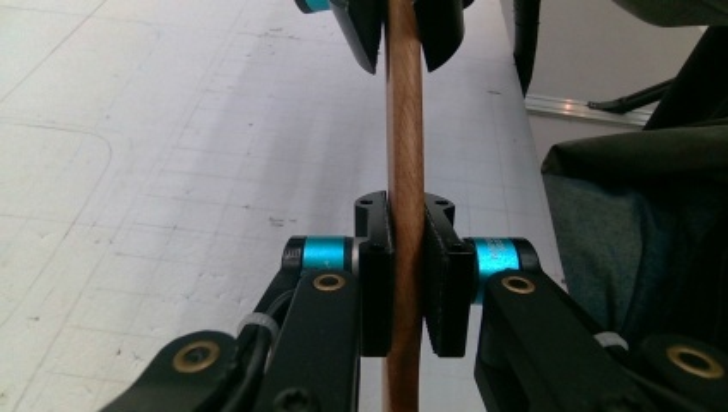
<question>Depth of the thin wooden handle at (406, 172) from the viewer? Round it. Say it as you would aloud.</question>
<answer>nine centimetres</answer>
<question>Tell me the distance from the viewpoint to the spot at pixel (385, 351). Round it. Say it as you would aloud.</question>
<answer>eight centimetres</answer>
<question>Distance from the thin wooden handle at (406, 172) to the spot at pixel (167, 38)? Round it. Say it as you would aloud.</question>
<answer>thirty-one centimetres</answer>
